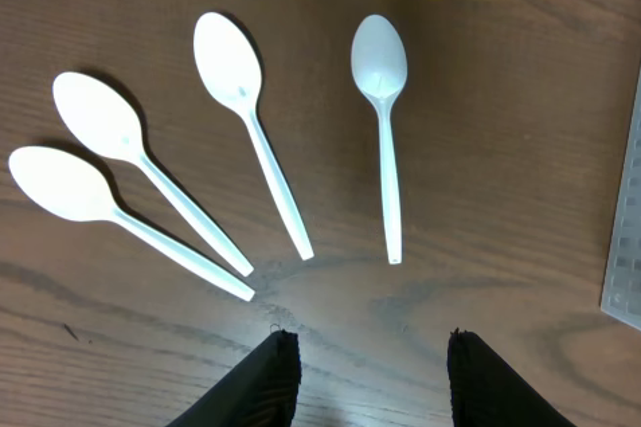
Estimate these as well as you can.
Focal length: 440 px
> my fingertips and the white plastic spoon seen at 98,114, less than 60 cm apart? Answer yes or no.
Yes.
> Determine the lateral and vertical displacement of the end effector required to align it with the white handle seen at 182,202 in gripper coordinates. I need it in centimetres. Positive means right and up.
(-12.1, -5.3)
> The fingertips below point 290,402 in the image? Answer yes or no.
No.
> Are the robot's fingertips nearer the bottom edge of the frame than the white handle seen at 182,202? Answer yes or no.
Yes.
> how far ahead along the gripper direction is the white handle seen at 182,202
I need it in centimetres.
18.2
